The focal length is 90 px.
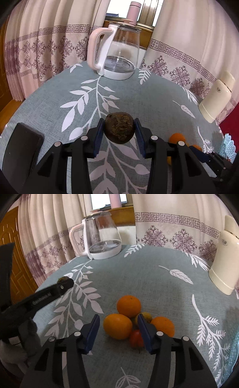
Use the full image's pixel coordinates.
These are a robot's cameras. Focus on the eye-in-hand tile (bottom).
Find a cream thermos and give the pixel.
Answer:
[224, 257]

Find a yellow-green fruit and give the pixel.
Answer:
(146, 315)

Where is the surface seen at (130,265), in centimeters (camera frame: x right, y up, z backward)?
(3.6, 8.2, -26.7)

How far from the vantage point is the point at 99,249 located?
326 millimetres

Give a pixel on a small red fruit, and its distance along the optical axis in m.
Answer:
(135, 339), 0.108 m

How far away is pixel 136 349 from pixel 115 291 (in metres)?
0.125

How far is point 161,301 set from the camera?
0.163 meters

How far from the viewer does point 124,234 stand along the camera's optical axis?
0.462m

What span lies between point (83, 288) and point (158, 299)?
0.178 meters

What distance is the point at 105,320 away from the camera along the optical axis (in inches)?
4.94

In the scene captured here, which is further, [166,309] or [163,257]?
[163,257]

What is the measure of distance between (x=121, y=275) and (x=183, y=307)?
0.548 ft

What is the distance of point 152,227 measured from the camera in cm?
33.9

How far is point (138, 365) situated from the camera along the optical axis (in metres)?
0.096

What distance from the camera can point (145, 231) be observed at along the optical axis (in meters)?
0.351

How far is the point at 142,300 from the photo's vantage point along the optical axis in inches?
6.82

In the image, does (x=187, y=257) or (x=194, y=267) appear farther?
(x=187, y=257)

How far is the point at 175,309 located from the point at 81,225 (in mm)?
378

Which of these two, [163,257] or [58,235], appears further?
[58,235]

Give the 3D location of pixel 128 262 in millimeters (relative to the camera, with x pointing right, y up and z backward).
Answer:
(29, 94, -281)
